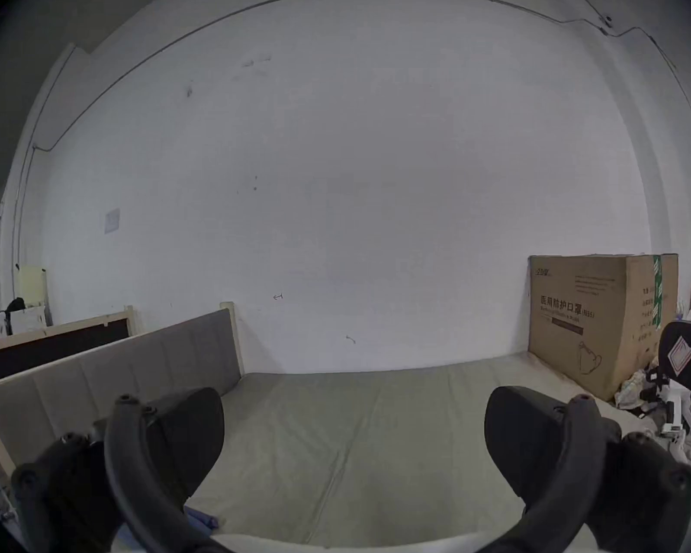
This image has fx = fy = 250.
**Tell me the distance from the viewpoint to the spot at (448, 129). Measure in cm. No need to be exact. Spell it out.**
One hundred one centimetres.

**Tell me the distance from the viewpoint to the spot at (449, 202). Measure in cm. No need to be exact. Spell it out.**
One hundred three centimetres.

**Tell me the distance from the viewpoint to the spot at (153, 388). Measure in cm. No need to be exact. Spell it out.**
Fifty-eight centimetres.

